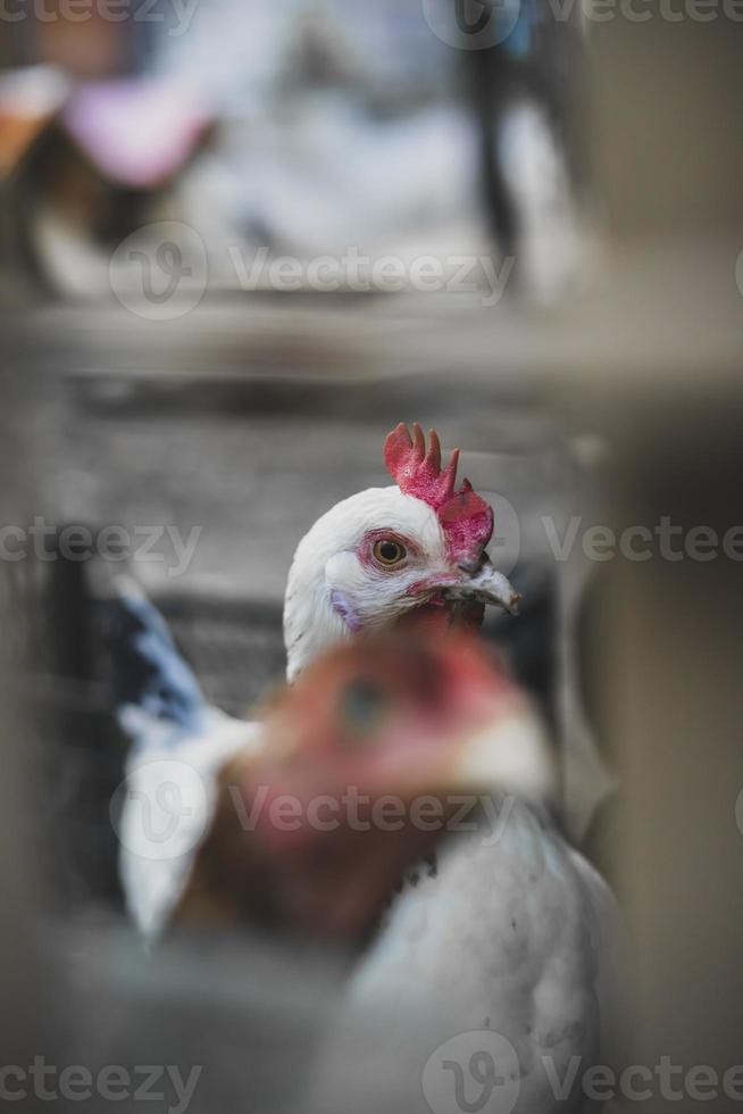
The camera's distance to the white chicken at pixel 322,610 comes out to 549 mm.
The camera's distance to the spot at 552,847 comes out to 575 mm.
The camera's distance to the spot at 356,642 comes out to 549 mm.
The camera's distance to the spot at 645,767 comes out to 390 mm.
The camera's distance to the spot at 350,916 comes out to 586 mm.
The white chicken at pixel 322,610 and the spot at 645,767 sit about 181 mm from each other.
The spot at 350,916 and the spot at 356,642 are 105 mm apart.
